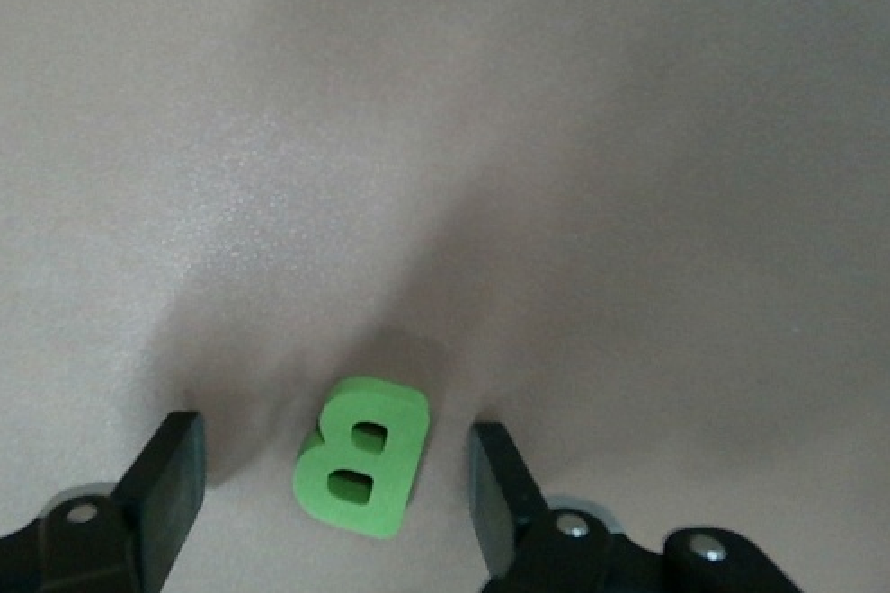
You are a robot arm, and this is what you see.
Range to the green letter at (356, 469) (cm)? 14.5
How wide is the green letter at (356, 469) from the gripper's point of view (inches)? 0.9
